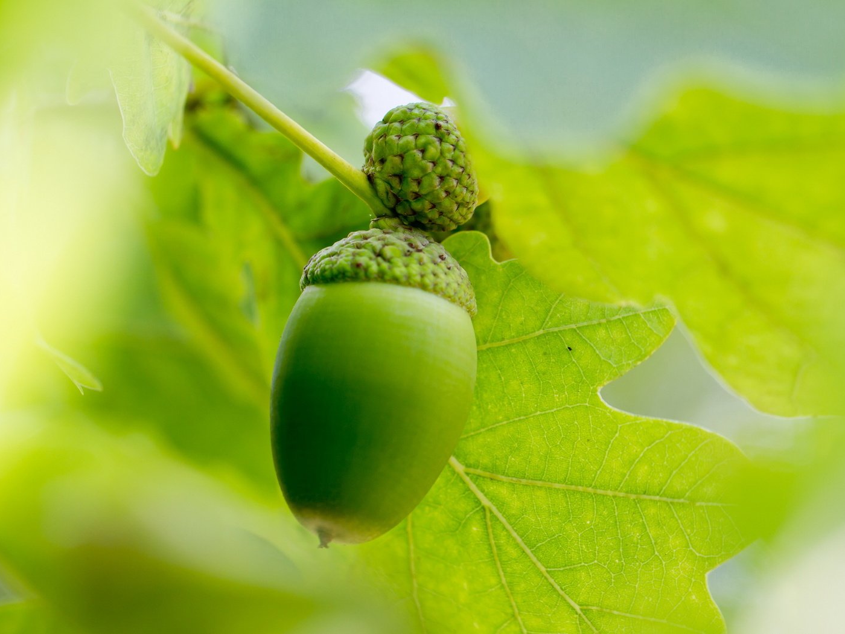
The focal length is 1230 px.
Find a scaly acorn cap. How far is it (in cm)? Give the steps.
Position in the image: (392, 264)
Endpoints: (313, 256), (469, 278)
Size in pixels = √((469 − 313)² + (278 − 256)²) = 158 px
True size ≈ 1.3 cm
Depth = focal length × true size / size in pixels = 1230 × 1.3 / 158 = 10.1 cm
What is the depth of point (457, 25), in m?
0.080
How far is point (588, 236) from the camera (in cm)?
9.7
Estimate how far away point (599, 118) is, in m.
0.080
